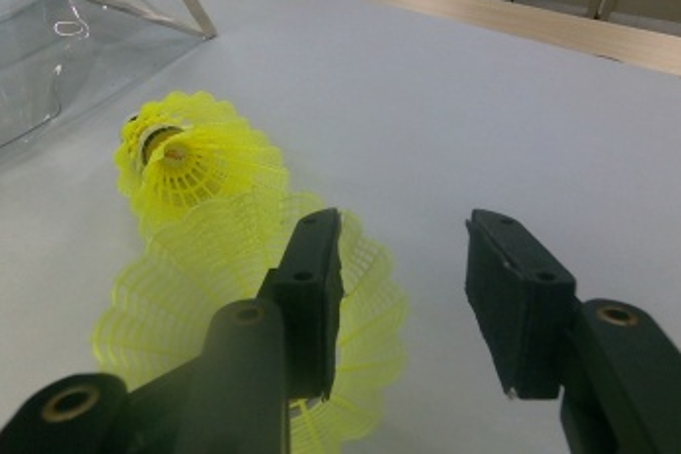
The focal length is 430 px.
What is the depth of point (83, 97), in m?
0.288
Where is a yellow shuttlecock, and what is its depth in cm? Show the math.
Position in the image: (184, 111)
Edge pixels: (116, 163), (214, 99)
Apparent size = √((214 - 116)² + (163 - 99)²) = 117 px
Real size ≈ 4.8 cm
Distance from the camera = focal length · real size / apparent size = 430 · 4.8 / 117 = 17.6 cm
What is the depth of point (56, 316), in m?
0.180
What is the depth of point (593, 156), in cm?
23.2
